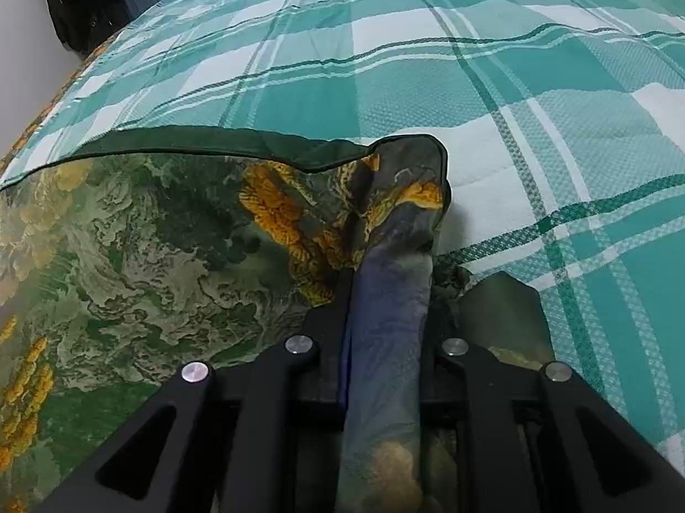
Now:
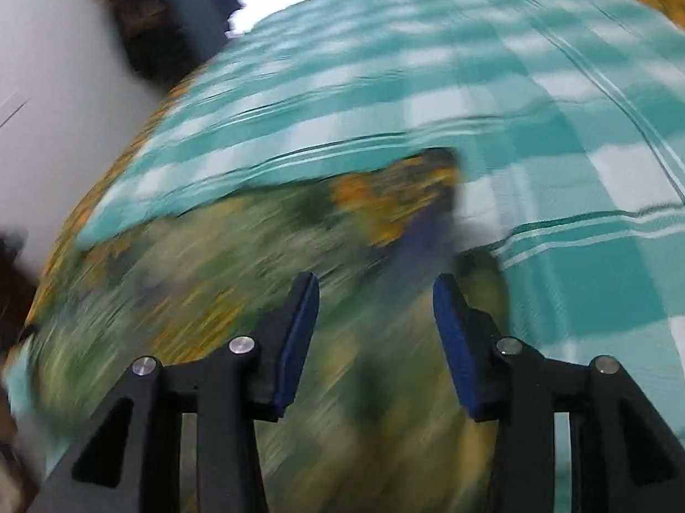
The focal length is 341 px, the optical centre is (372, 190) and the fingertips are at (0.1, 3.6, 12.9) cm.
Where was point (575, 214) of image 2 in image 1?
[643, 182]
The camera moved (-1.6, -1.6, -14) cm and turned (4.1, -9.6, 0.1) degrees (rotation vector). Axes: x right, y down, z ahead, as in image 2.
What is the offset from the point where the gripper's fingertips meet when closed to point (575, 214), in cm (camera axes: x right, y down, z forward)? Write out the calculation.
Match in image 1: (643, 182)
Lens distortion: too large to triangulate
Depth by eye ≈ 24.1 cm
Right of the camera ≈ 16.5 cm
Down from the camera ≈ 1.9 cm
Offset = (right, down, depth) - fingertips = (16.5, 1.9, 24.1) - (0.1, 3.6, 12.9) = (16.4, -1.7, 11.2) cm
Between the fingers? no
